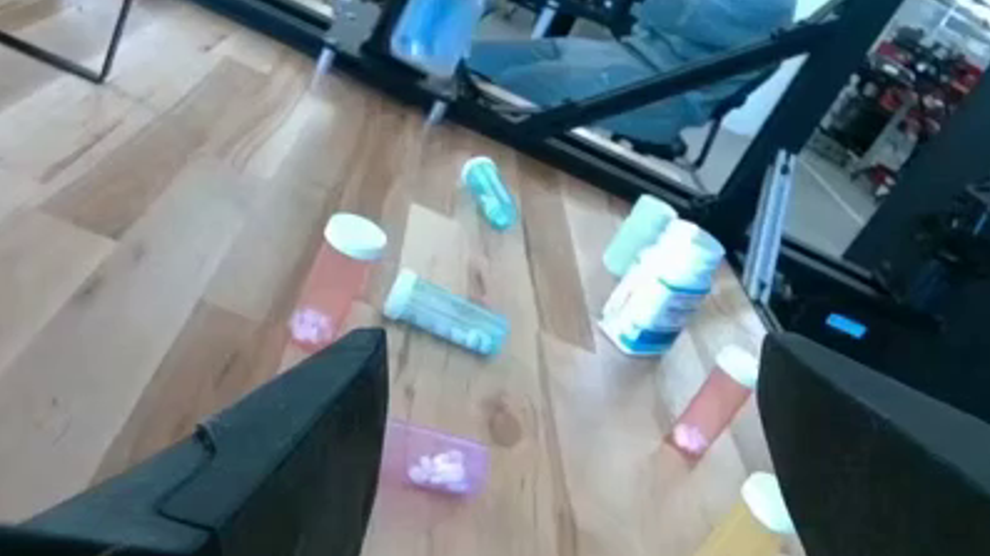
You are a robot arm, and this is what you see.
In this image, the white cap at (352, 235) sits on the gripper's left.
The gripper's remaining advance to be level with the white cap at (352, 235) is 23 cm.
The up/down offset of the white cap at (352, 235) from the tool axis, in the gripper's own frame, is 7 cm down.
